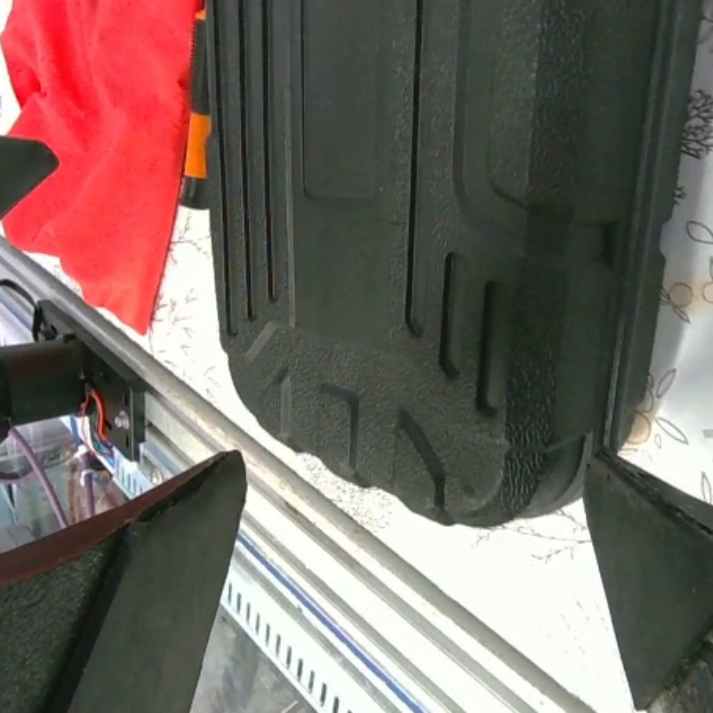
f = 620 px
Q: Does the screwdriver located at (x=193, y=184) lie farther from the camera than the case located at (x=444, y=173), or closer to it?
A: Farther
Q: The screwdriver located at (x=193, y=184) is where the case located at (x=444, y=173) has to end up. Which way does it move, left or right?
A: Left
